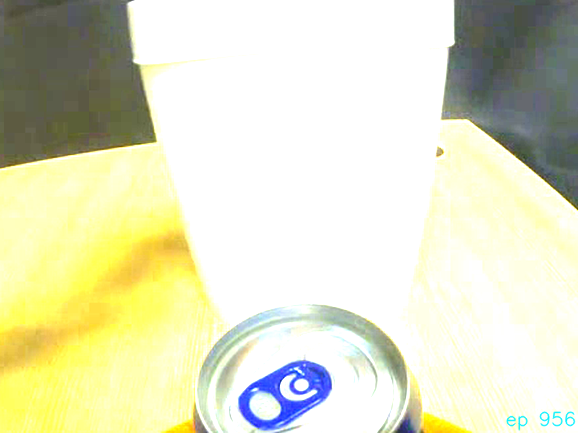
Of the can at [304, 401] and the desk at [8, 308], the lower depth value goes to the can.
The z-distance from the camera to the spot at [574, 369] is 218 millimeters.
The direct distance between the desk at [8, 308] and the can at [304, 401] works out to 309 millimeters.
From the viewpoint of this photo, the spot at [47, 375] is 234 millimeters away.
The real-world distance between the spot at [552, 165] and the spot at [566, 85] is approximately 183 millimeters.
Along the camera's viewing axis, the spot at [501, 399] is 208 millimeters out.
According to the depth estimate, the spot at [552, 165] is 688 millimeters from the camera.
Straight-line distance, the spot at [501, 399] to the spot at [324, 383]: 175 millimeters.
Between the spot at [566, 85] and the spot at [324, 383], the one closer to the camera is the spot at [324, 383].
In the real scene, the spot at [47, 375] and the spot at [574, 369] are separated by 354 millimeters, point to point.
